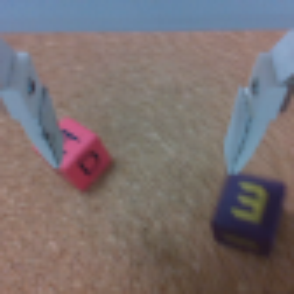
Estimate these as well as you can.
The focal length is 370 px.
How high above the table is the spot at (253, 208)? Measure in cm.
3.4
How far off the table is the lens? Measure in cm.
23.2
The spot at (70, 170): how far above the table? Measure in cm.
2.5
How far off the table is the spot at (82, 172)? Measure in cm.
1.5
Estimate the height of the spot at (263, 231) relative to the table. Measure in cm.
3.3
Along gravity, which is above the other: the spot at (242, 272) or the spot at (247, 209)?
spot at (247, 209)
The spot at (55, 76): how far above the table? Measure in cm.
0.0
